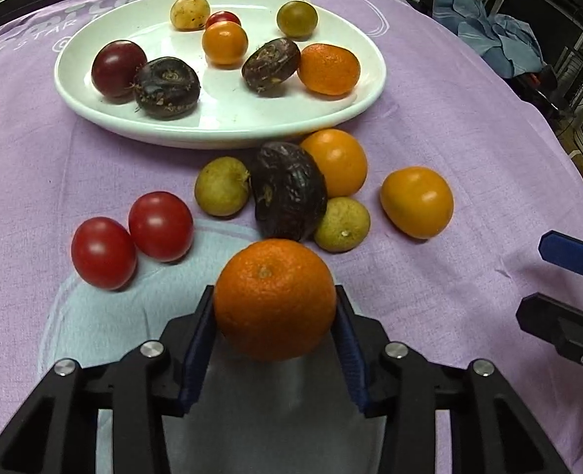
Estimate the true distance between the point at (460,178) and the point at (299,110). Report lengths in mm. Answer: 122mm
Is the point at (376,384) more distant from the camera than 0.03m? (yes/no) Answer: Yes
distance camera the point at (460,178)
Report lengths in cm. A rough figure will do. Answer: 19cm
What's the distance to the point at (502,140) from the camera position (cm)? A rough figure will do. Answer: 23cm
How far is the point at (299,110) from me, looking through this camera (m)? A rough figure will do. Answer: 0.19m
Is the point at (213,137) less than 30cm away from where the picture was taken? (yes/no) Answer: Yes
